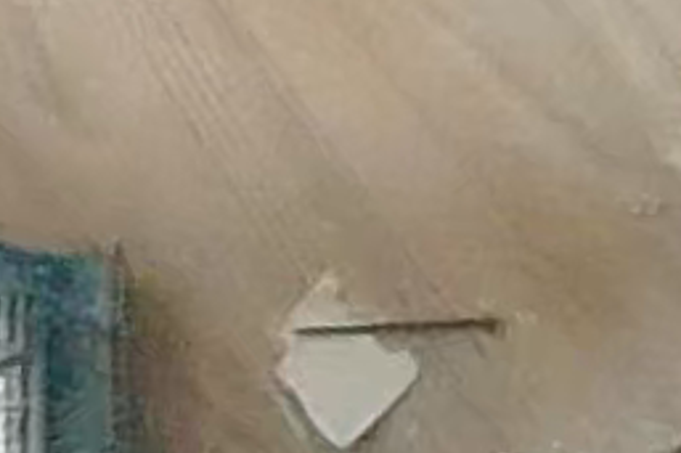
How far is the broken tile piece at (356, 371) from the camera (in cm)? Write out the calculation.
Opposite edges: (288, 313), (388, 413)
True size ≈ 5.2 cm
Size in the image = √((388 − 288)² + (413 − 313)²) = 141 px
Focal length ≈ 1500 px
Depth = focal length × true size / size in the image = 1500 × 5.2 / 141 = 55.3 cm
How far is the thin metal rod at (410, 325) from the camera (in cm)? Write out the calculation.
Opposite edges: (292, 329), (503, 323)
True size ≈ 7.8 cm
Size in the image = √((503 − 292)² + (329 − 323)²) = 211 px
Depth = focal length × true size / size in the image = 1500 × 7.8 / 211 = 55.5 cm
